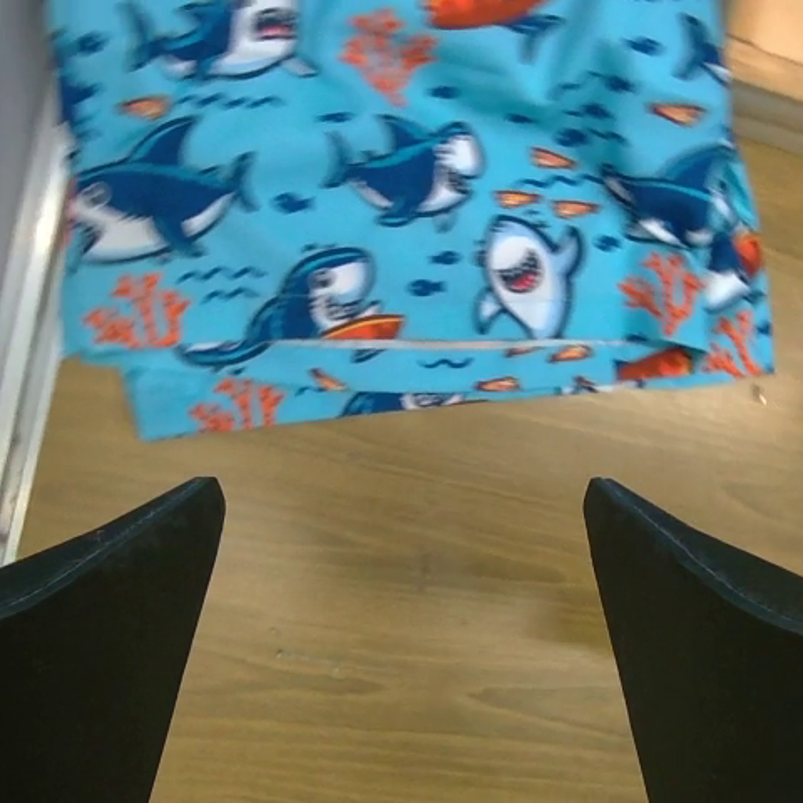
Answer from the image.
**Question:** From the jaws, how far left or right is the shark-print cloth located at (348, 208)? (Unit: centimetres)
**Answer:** 3 centimetres left

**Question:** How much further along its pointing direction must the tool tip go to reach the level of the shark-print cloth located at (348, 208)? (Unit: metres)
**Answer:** Approx. 0.20 metres

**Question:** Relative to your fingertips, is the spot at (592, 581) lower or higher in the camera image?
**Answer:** Lower

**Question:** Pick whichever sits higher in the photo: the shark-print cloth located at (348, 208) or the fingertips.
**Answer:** The shark-print cloth located at (348, 208)

